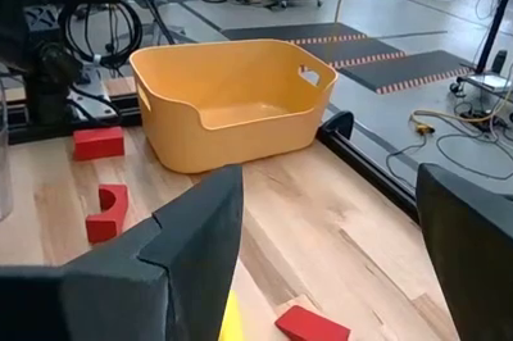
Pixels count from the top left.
Teleop here, how wide is the yellow bin at (234, 95) so I can set the jaws?
Approximately 11.0 inches
